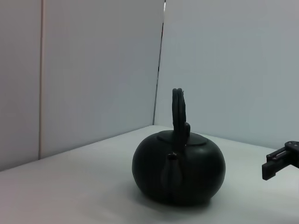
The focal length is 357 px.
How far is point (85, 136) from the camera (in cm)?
71.9
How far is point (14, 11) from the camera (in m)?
0.51
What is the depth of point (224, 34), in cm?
86.0
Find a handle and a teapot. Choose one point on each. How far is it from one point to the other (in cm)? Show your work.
Handle: pixel (181, 115), depth ≈ 48.0 cm
Teapot: pixel (178, 166), depth ≈ 43.0 cm
Offset across the image ≈ 6.6 cm
Depth offset = 48.0 − 43.0 = 5.0 cm
Distance = √(offset across the image² + depth offset²) = √(6.6² + 5.0²) = 8.3 cm
